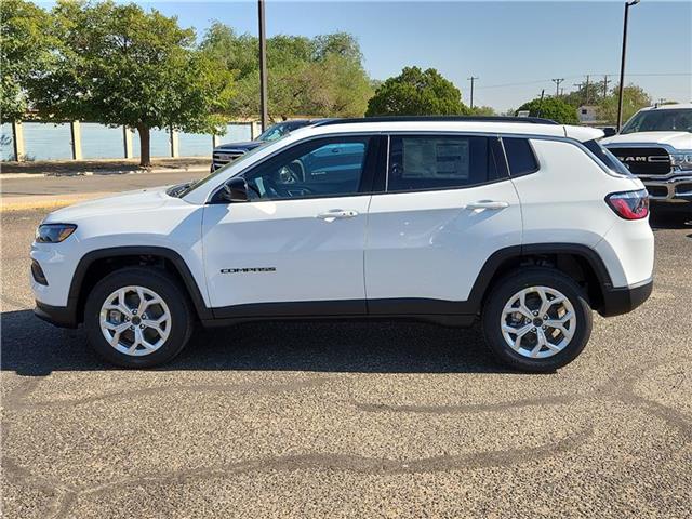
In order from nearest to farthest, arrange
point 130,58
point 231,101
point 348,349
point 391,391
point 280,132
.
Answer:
point 391,391 < point 348,349 < point 280,132 < point 130,58 < point 231,101

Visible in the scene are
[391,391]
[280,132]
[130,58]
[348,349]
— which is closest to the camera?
[391,391]

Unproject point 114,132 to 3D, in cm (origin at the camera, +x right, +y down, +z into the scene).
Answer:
(-1269, -695, 3475)

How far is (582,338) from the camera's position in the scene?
176 inches

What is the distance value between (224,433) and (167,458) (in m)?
0.38

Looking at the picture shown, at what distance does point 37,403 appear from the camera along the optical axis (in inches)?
159

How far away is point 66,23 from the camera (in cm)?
2619

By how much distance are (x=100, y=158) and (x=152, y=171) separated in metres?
7.26

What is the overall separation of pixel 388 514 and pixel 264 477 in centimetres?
68

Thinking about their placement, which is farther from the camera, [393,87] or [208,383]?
[393,87]

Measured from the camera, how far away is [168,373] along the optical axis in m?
4.55

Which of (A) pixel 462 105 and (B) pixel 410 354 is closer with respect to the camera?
(B) pixel 410 354

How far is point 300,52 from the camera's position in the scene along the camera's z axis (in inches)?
3142

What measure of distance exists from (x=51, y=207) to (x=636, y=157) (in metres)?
11.4

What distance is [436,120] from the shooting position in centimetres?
472

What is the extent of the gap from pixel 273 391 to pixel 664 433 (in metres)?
2.38

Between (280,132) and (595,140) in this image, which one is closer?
(595,140)

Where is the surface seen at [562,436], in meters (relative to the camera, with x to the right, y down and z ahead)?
(1.23, 1.00, 3.61)

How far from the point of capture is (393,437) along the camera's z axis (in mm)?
3584

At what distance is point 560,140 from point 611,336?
1.87 metres

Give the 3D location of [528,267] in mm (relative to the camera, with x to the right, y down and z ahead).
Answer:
(1295, 58, 4516)

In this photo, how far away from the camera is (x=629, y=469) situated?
3.25m

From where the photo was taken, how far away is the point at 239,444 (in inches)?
138
